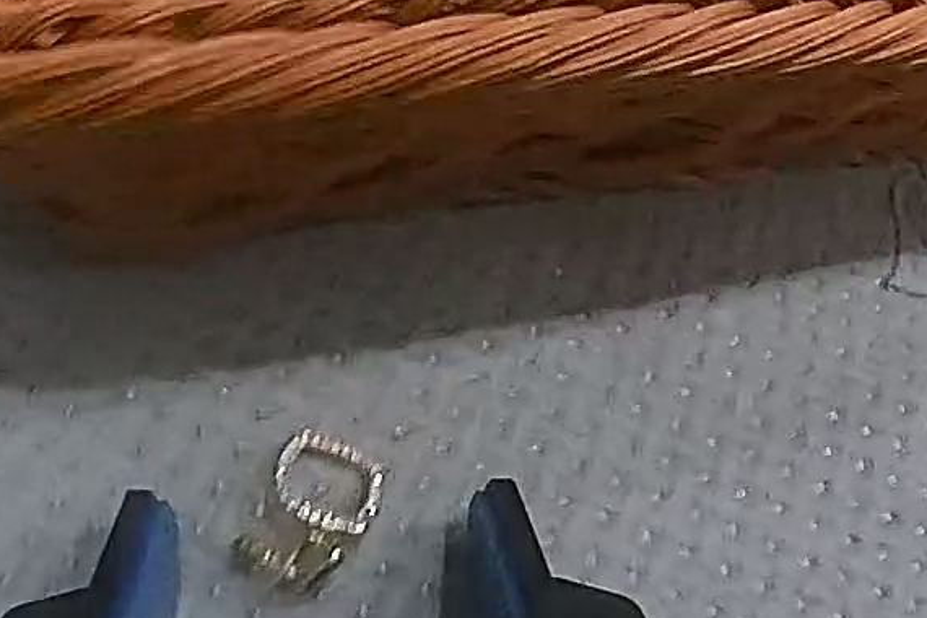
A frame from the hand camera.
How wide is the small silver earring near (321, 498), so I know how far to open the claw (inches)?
0.6in
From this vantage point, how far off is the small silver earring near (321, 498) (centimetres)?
13.0cm
